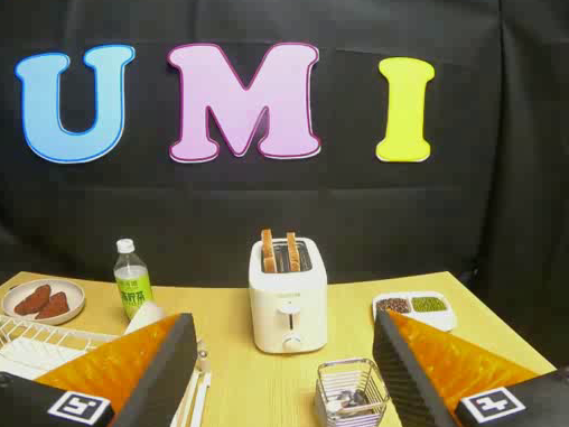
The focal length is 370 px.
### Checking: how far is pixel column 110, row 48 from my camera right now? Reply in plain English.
From the viewpoint of this photo, pixel column 110, row 48 is 70.5 centimeters away.

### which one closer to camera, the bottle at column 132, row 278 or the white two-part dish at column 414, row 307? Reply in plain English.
Out of the bottle at column 132, row 278 and the white two-part dish at column 414, row 307, closest to the camera is the bottle.

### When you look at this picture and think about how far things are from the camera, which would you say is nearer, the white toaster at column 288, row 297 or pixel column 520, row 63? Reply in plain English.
Of the white toaster at column 288, row 297 and pixel column 520, row 63, the camera is closer to the white toaster at column 288, row 297.

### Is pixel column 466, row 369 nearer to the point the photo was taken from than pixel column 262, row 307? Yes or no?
Yes

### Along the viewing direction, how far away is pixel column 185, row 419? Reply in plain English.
Pixel column 185, row 419 has a depth from the camera of 40.8 centimeters.

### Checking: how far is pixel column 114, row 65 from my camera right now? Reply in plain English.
Along the camera's viewing axis, pixel column 114, row 65 is 71.9 centimeters out.

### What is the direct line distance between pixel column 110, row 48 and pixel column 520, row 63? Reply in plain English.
The 3D distance between pixel column 110, row 48 and pixel column 520, row 63 comes to 113.9 centimeters.

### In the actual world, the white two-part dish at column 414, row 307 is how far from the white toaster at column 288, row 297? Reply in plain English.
The Euclidean distance from the white two-part dish at column 414, row 307 to the white toaster at column 288, row 297 measures 30.1 centimeters.

